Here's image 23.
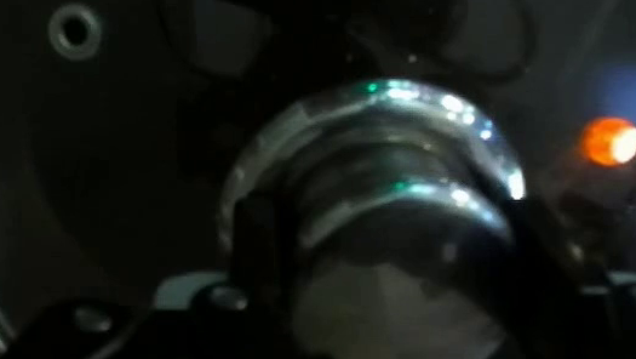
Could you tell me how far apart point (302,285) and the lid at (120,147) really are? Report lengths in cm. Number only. 5.9
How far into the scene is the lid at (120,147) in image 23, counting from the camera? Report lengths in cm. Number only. 18.8
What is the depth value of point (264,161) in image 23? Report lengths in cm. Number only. 17.2
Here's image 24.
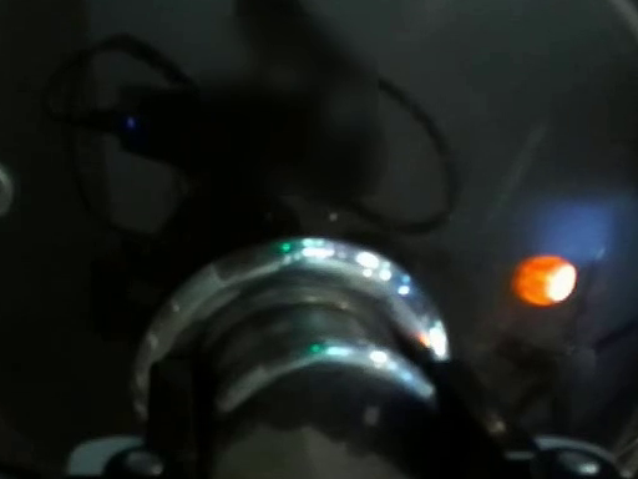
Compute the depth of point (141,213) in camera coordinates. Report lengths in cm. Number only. 18.0
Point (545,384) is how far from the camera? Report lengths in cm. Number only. 21.1
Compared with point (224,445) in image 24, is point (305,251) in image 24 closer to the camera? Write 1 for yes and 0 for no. 0
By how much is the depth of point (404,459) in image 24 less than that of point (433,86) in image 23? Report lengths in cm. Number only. 3.5
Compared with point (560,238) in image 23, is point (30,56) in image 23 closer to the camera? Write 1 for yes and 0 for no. 0
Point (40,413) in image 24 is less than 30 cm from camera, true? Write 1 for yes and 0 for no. 1
